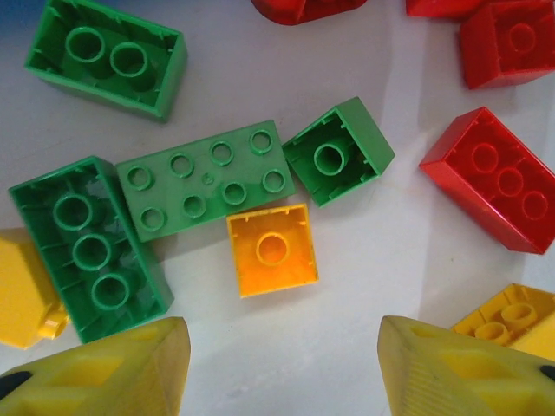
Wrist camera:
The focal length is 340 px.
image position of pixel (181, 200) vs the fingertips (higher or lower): Higher.
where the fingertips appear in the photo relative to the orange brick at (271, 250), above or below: Below.
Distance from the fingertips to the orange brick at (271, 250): 1.8in.
